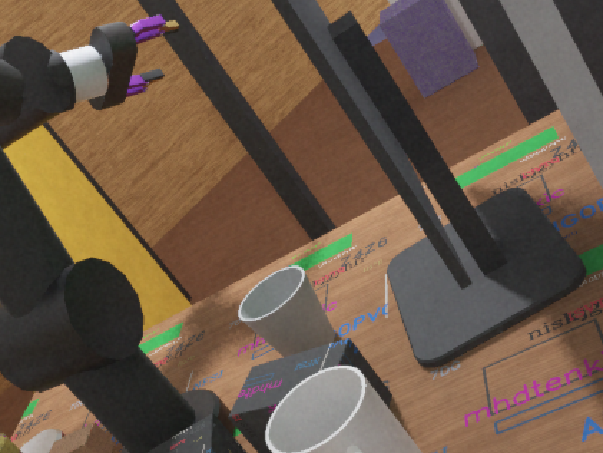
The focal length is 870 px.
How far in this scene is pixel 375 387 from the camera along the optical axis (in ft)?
2.510

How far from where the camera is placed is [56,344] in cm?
78.2

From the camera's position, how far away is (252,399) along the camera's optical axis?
0.767 meters

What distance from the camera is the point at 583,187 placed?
0.879 m

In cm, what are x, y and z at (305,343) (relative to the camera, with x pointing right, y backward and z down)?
(0.4, -89.8, 12.0)

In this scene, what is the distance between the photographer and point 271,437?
654 mm

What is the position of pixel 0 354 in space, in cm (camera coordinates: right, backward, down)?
(-28.2, -81.0, 12.0)

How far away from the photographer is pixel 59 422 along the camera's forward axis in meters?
1.168

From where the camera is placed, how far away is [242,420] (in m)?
0.764

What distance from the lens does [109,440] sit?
101.5 cm

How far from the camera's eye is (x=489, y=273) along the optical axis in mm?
833

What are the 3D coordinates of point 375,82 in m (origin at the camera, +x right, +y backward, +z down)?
(0.063, -0.753, -0.123)
